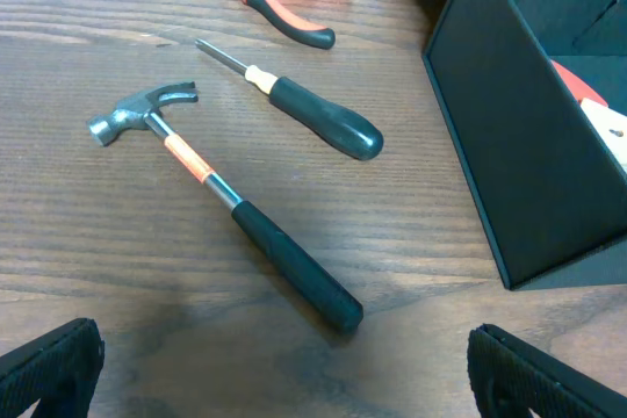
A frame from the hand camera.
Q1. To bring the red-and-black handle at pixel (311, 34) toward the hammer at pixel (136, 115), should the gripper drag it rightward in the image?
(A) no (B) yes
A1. A

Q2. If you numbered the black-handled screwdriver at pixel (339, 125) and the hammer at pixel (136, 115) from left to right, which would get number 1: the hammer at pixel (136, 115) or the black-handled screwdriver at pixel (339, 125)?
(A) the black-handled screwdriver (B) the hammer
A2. B

